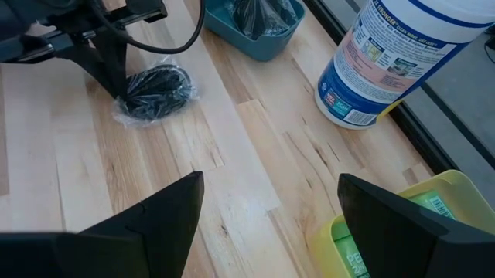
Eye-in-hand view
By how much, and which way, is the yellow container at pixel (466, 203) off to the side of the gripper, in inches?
right by 9 in
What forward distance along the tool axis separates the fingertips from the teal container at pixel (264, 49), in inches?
12 in
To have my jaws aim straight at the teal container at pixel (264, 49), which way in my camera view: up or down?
up
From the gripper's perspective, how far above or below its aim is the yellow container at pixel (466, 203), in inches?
down by 4 in
